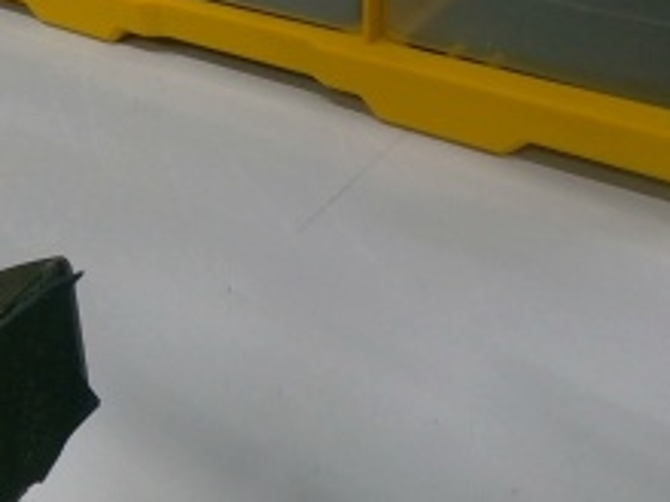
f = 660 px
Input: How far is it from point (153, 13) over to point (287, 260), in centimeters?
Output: 15.2 cm.
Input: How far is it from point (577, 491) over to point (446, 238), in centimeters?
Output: 8.4 cm.
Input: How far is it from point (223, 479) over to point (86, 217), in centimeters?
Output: 10.6 cm.
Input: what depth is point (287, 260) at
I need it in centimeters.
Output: 19.2 cm.
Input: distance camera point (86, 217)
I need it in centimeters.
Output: 20.9 cm.
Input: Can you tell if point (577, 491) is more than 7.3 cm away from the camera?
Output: Yes.
